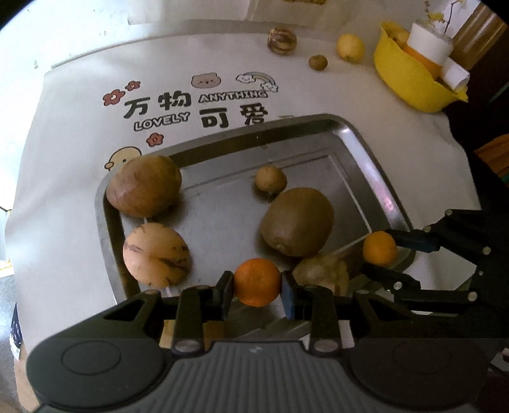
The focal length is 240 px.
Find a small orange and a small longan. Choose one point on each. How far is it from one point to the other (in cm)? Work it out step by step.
Small orange: at (256, 281), depth ≈ 14.0 cm
Small longan: at (269, 178), depth ≈ 21.0 cm
Gap in the image plane ≈ 7.6 cm
Depth gap = 21.0 - 14.0 = 7.0 cm
Total distance = √(gap in the image plane² + depth gap²) = √(7.6² + 7.0²) = 10.3 cm
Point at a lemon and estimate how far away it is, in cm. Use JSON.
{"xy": [349, 47], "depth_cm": 31.1}
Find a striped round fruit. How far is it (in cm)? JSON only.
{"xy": [282, 41], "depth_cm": 27.7}
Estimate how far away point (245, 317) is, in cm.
18.8
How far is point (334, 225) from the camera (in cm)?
23.1
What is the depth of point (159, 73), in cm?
25.7
